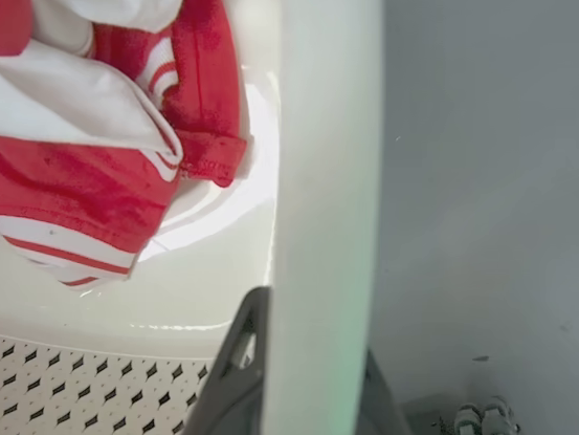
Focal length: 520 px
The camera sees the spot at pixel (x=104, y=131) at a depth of 0.181 metres.
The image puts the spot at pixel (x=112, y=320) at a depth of 0.237 metres.
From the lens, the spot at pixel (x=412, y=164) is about 0.234 metres away.
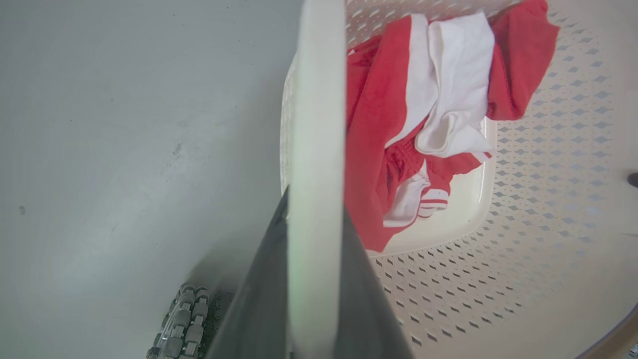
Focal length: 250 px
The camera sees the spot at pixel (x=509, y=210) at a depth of 0.287 metres.
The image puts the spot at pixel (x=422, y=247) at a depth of 0.282 metres.
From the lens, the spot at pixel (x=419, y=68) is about 0.155 metres away.
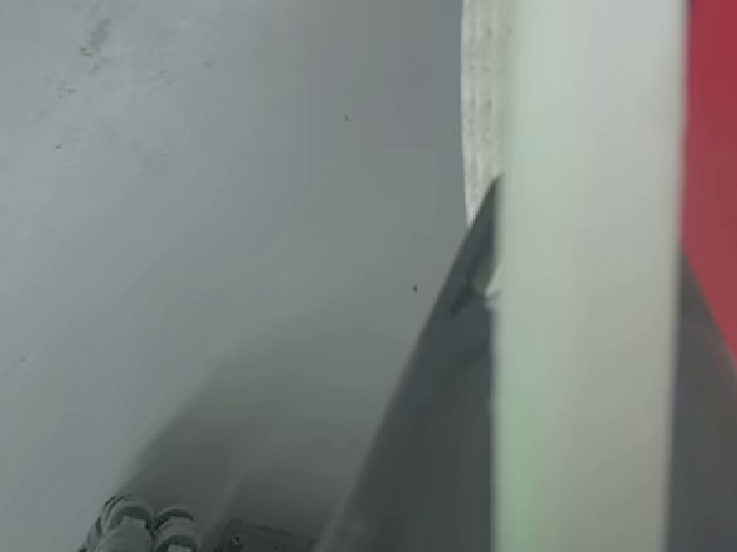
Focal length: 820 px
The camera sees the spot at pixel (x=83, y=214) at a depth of 0.247 metres.
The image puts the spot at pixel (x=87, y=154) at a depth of 0.243 metres.
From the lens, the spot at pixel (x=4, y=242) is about 0.248 metres away.
